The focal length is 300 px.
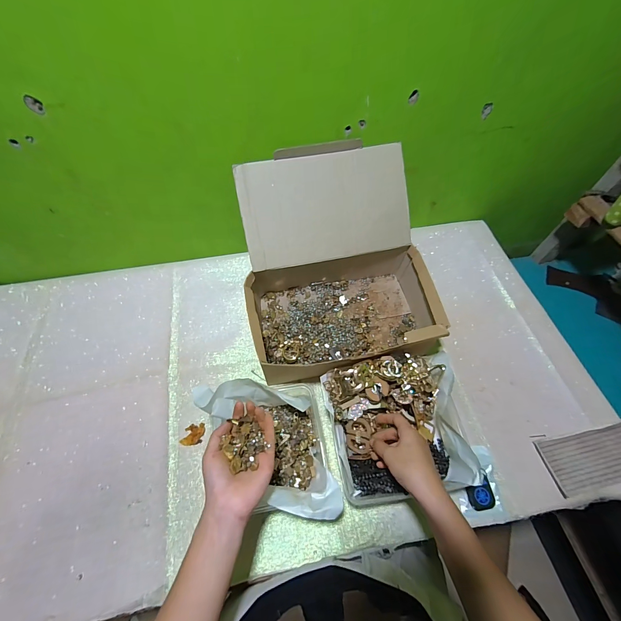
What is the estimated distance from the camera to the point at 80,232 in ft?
1.95

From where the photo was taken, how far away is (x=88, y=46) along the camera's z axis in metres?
0.39

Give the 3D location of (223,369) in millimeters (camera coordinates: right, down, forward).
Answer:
(-167, 112, 571)

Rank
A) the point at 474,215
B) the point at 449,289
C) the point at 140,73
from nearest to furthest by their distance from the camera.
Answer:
the point at 140,73, the point at 449,289, the point at 474,215

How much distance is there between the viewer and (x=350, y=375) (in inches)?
18.63

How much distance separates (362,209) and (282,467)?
461mm

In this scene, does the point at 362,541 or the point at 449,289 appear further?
the point at 449,289

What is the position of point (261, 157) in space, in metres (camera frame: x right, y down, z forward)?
(-0.090, -0.279, 0.546)

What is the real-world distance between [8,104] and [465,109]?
0.70 metres

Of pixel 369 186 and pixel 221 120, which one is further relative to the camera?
pixel 369 186

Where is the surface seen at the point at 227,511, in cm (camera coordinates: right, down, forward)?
(-9.0, 21.8, 32.5)

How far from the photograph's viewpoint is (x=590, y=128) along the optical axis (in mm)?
607

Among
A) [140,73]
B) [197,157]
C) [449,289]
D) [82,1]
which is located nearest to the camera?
[82,1]

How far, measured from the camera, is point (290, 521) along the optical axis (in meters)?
0.45

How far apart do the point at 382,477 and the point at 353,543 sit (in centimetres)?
10.5

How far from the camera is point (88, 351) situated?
58.3 centimetres

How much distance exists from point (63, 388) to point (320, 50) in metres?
0.71

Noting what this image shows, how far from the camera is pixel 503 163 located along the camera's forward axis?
0.63 metres

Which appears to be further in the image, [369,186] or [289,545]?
[369,186]

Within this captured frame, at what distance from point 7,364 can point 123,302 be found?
222 mm

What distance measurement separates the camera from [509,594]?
0.29 meters

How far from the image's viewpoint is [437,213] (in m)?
0.73

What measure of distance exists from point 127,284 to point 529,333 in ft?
2.78
